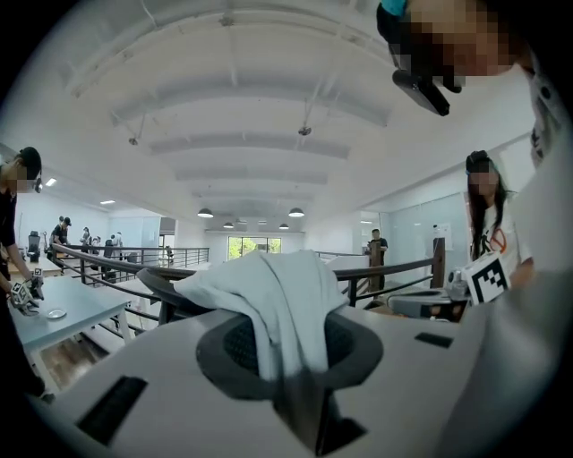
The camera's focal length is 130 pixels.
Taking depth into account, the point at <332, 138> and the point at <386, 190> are 1.66 m apart.
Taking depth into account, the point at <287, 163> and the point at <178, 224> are 4.36 m apart.
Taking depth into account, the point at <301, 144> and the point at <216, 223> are 4.91 m apart.
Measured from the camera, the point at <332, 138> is 2.66 m away.
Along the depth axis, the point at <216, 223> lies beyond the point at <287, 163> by 2.16 m.
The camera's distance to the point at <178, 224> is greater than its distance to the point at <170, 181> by 0.82 m.
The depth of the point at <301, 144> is 2.93 m.
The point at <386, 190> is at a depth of 2.25 m.
